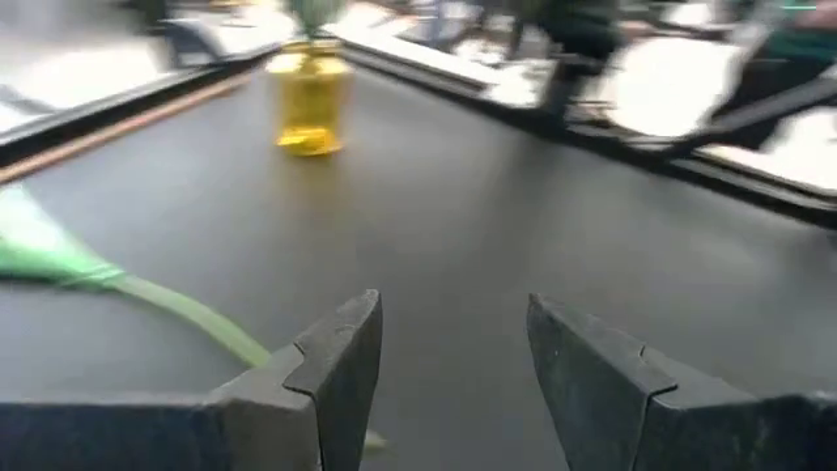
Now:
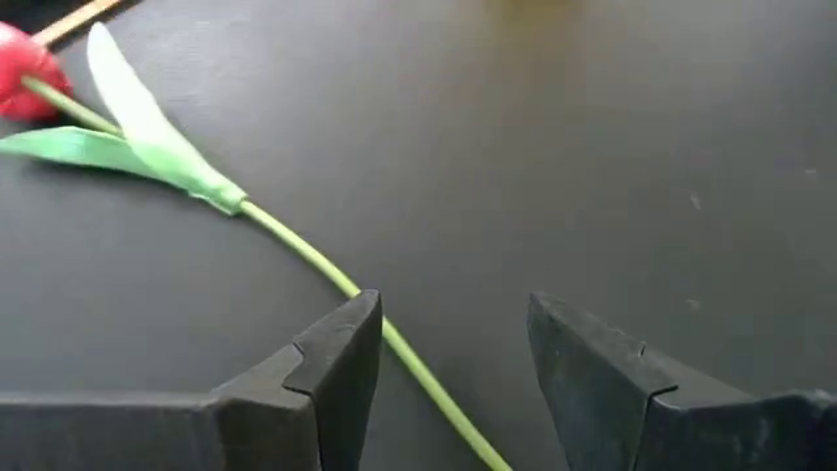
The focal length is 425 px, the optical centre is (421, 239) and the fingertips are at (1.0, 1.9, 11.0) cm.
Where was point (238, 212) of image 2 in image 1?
[108, 287]
